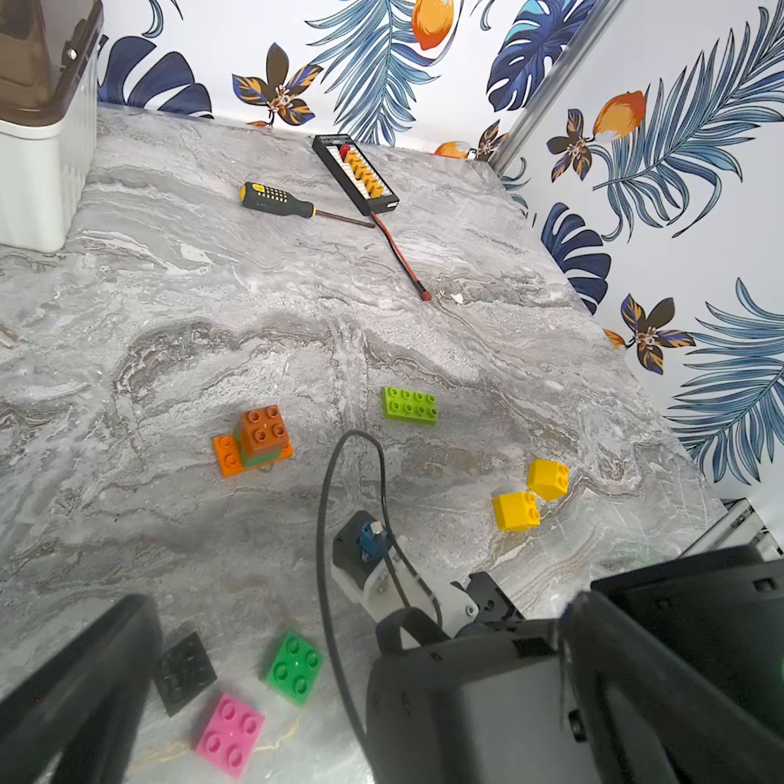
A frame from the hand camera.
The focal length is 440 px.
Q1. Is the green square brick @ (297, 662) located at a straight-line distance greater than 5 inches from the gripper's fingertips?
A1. Yes

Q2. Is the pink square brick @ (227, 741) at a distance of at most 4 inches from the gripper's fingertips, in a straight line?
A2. No

